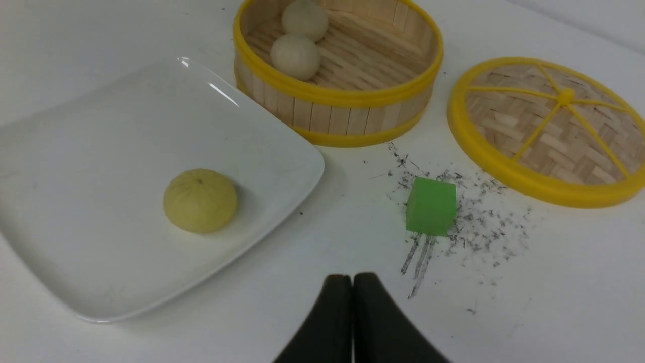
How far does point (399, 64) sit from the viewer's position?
1.681 ft

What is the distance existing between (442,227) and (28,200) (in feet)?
1.118

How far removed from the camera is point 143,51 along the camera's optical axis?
52.4 centimetres

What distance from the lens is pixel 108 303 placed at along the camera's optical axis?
324 mm

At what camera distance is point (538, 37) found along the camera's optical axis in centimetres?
63.8

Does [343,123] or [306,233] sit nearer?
[306,233]

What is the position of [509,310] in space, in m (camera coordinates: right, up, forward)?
(0.138, -0.094, 0.358)

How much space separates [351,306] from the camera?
9.7 cm

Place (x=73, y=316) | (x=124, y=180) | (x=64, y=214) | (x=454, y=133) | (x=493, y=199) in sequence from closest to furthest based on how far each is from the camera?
(x=73, y=316), (x=64, y=214), (x=124, y=180), (x=493, y=199), (x=454, y=133)

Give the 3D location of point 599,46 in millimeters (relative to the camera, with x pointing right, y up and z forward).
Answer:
(372, 200, 638)

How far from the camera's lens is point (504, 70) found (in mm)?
531

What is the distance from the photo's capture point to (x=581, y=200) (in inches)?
16.85

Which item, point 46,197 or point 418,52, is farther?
point 418,52

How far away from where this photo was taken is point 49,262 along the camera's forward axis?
0.339 meters

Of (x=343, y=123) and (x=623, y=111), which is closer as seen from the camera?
(x=343, y=123)

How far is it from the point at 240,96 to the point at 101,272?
21.3 centimetres

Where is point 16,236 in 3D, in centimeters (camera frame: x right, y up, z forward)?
(-24.1, -3.6, 35.0)

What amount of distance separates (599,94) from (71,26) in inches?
24.05

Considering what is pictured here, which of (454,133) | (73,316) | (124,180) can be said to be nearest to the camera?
(73,316)

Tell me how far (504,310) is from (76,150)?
38.9 cm

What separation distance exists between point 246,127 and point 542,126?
0.295 metres

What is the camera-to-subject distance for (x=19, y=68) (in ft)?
1.583

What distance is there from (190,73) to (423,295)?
1.086ft
